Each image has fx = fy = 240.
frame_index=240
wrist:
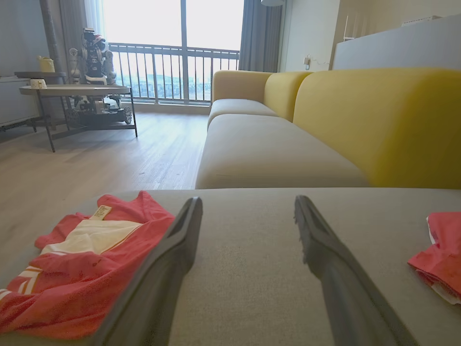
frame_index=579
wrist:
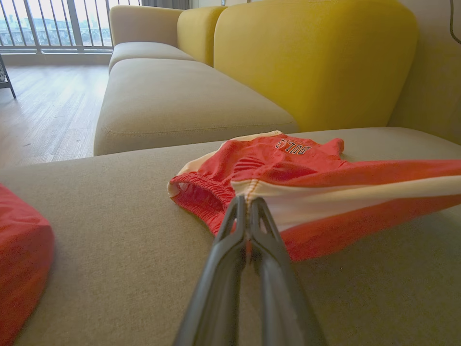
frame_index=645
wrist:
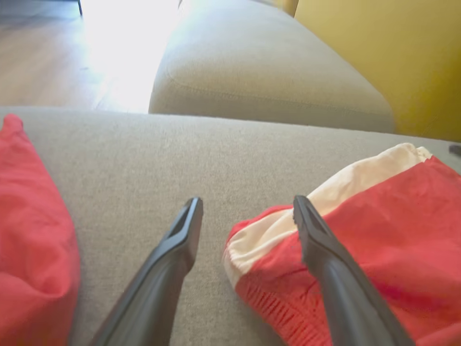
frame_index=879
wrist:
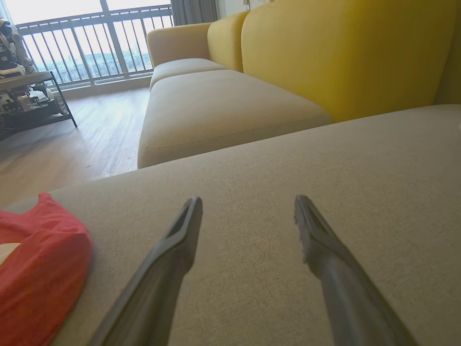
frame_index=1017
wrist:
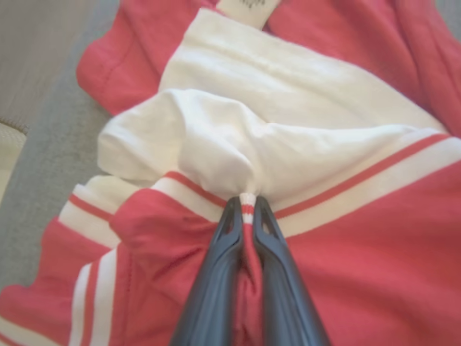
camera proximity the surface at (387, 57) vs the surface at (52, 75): surface at (387, 57)
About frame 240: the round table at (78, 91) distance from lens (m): 1.85
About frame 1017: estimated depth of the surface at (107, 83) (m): 0.11
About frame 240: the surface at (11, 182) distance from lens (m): 1.42
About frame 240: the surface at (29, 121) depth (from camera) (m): 2.63
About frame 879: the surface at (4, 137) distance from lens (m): 1.91
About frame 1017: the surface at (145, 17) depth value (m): 0.12
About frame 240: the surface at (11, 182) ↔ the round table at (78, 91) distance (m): 0.81
